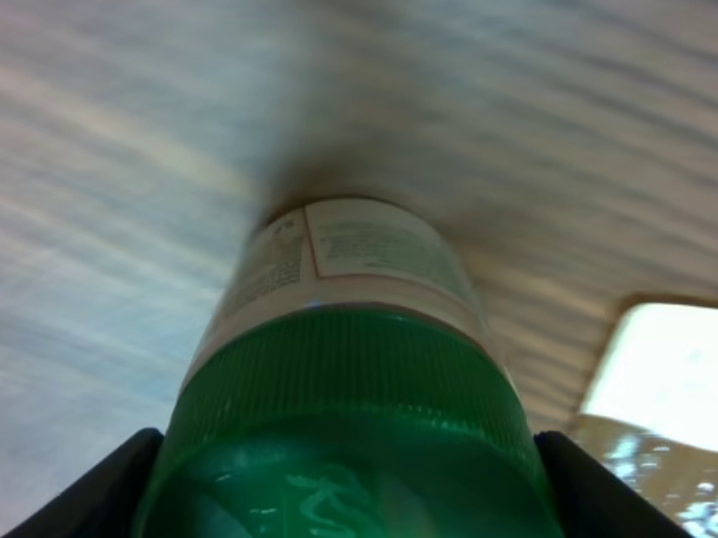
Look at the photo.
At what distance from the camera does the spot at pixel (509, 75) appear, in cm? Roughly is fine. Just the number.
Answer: 13
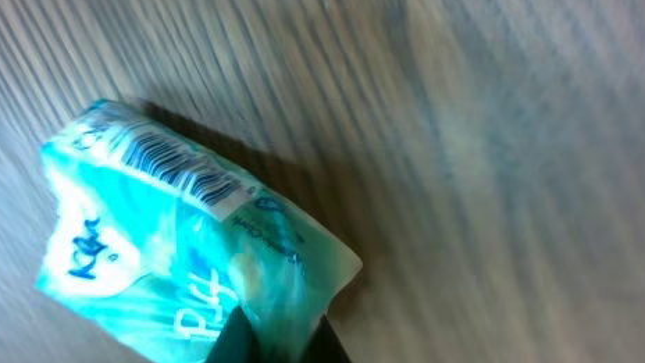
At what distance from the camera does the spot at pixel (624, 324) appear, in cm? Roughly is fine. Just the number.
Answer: 13
